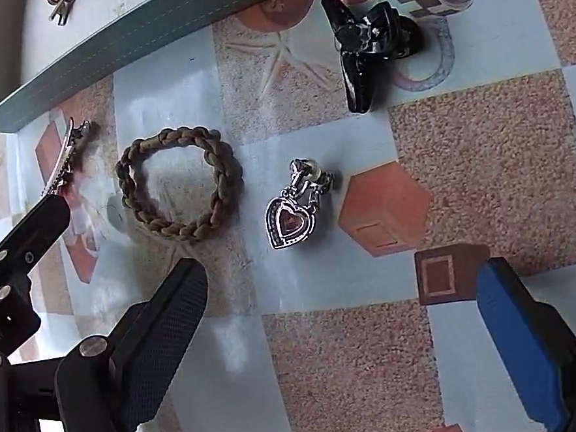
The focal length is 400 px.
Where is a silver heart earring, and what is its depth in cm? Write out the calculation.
Location: (291, 212)
Edges: (277, 248), (314, 161)
Size in the image = √((314 − 277)² + (248 − 161)²) = 95 px
Real size ≈ 3.4 cm
Depth = focal length × real size ÷ size in the image = 400 × 3.4 ÷ 95 = 14.3 cm
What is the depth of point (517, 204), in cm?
12.3
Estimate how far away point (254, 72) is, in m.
0.153
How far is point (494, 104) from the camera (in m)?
0.127
